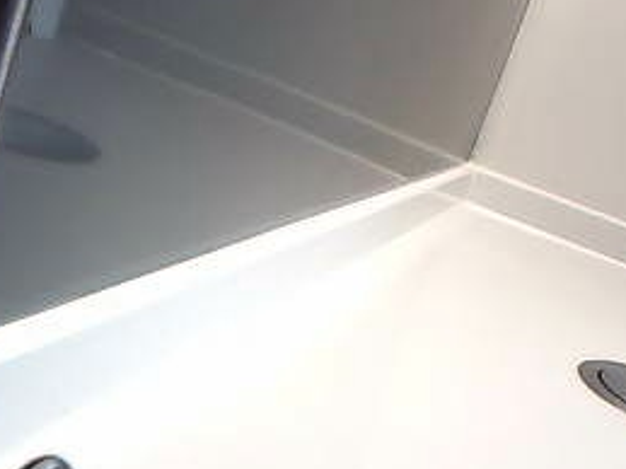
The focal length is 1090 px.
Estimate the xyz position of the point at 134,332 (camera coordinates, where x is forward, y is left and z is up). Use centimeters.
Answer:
(56.0, 8.9, -4.9)

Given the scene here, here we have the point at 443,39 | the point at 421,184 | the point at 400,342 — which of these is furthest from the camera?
the point at 421,184

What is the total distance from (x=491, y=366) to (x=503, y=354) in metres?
0.04

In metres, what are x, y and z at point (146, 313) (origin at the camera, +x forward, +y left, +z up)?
(0.566, 0.084, -0.040)

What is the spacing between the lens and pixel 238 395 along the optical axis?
61.7 centimetres

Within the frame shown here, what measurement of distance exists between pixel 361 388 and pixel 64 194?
0.26 m

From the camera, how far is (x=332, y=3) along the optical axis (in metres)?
0.75

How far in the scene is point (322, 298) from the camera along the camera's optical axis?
0.86 m

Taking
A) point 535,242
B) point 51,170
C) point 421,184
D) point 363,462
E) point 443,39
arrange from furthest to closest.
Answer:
point 535,242
point 421,184
point 443,39
point 363,462
point 51,170

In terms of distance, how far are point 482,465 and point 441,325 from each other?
27.0 cm

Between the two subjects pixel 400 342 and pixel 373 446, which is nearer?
pixel 373 446

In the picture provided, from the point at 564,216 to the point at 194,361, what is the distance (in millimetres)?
900

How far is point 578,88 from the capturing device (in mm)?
1421

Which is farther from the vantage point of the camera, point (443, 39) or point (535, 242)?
point (535, 242)

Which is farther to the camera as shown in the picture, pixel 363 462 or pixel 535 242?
pixel 535 242

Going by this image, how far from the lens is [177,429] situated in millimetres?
550

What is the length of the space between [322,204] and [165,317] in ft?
1.06

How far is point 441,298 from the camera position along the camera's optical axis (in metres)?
0.98

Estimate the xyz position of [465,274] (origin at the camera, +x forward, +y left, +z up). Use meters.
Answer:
(1.102, -0.154, -0.040)

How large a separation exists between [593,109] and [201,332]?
908 mm

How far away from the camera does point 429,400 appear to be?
70.8 cm

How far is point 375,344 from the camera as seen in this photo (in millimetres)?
786

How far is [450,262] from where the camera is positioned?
3.758ft
